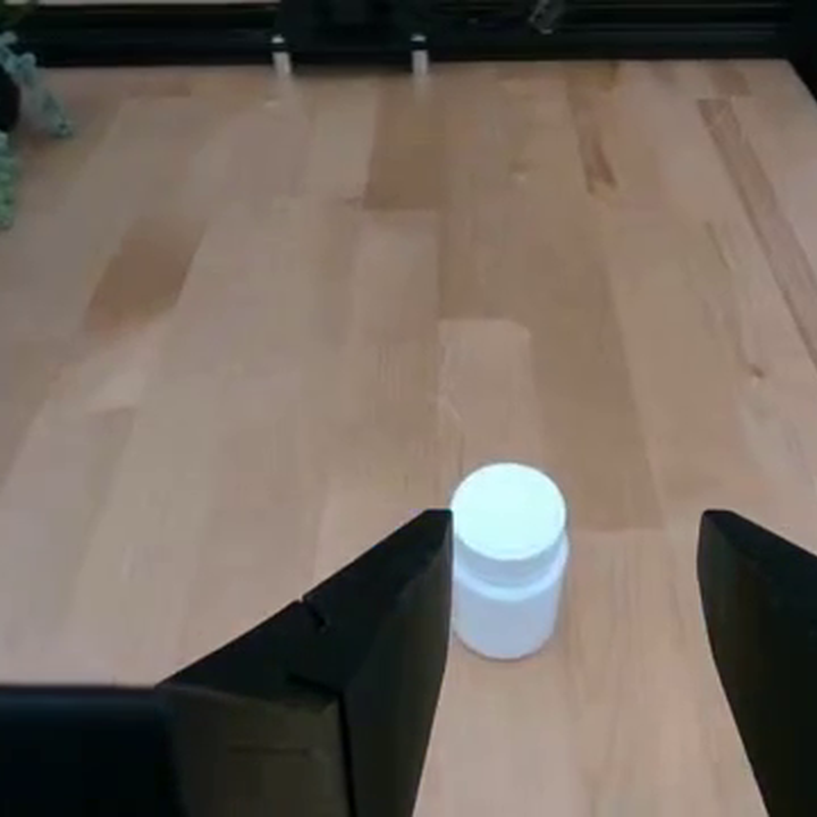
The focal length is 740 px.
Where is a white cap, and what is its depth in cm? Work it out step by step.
Position in the image: (509, 509)
Opposite edges: (508, 464), (508, 584)
Size in pixels = 584 - 464 = 120 px
Real size ≈ 3.7 cm
Depth = focal length * real size / size in pixels = 740 * 3.7 / 120 = 22.8 cm
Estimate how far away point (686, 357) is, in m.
0.36
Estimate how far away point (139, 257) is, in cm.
41.2
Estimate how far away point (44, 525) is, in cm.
29.8
